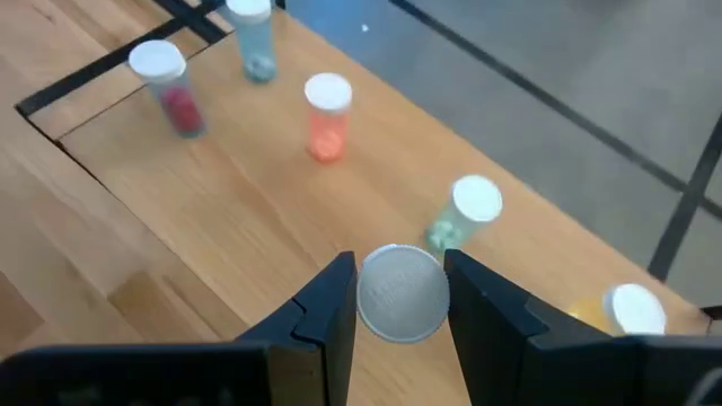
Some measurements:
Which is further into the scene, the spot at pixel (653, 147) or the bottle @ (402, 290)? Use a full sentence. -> When the spot at pixel (653, 147) and the bottle @ (402, 290) are compared by camera distance, the farther is the spot at pixel (653, 147).
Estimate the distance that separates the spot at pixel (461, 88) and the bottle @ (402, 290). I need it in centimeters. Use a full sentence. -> The direct distance between the spot at pixel (461, 88) and the bottle @ (402, 290) works out to 177cm.
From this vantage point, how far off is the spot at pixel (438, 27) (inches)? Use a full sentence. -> From where the picture was taken, the spot at pixel (438, 27) is about 74in away.
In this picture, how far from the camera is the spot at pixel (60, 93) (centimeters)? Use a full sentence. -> The spot at pixel (60, 93) has a depth from the camera of 22cm.
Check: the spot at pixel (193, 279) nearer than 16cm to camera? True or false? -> False.
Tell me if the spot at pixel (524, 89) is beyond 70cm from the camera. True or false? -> True.
